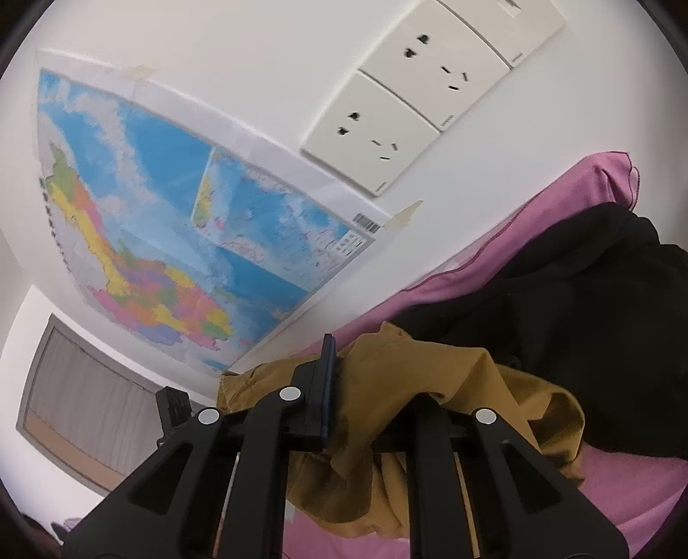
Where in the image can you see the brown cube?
This photo doesn't show any brown cube.
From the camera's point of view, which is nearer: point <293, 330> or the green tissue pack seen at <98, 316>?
There isn't a green tissue pack in this view.
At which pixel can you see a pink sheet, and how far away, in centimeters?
<538, 224>, 20 cm
